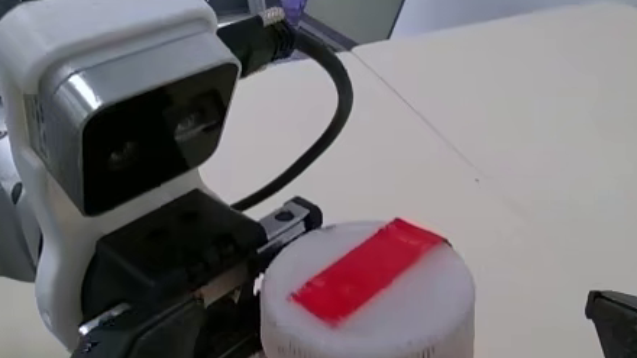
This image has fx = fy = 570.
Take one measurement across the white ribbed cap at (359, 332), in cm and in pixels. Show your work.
Actual span ≈ 3.9 cm
Endpoints: (262, 332), (472, 332)
Span in pixels = 472 - 262 = 210 px
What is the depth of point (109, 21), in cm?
11.4
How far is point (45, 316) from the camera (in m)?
0.161
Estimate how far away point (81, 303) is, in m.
0.162
